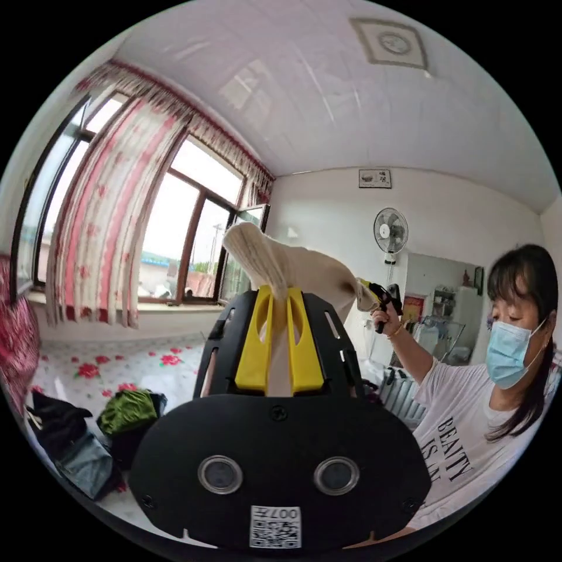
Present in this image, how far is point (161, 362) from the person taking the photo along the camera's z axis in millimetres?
1199

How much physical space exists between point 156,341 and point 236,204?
7.824 feet

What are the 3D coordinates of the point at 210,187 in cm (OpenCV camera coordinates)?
(-110.8, -149.6, 209.5)

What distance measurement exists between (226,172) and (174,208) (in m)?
1.132

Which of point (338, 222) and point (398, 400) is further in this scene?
point (338, 222)

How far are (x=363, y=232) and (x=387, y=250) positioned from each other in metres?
0.489

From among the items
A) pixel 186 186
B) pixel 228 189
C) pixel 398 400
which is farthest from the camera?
pixel 228 189

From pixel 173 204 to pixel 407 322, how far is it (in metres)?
3.381

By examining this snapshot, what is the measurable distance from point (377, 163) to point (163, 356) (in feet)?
12.567

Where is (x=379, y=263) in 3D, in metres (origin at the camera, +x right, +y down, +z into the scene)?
(1.282, -0.288, 1.962)

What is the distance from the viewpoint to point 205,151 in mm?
1794

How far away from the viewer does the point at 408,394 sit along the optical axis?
1.389 meters

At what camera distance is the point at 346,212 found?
2208 mm

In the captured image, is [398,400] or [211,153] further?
[211,153]

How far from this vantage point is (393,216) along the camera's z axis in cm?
149.0

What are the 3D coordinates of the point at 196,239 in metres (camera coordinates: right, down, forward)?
(-1.246, -0.668, 2.129)

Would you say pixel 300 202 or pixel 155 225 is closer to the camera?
pixel 155 225

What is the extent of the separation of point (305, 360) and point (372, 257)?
7.600ft

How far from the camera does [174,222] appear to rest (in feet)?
5.809

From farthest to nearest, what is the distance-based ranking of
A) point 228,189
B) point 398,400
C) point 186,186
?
point 228,189 → point 186,186 → point 398,400

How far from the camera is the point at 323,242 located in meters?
2.349

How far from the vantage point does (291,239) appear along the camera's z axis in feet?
8.493

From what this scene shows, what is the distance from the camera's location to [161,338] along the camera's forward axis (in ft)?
5.118
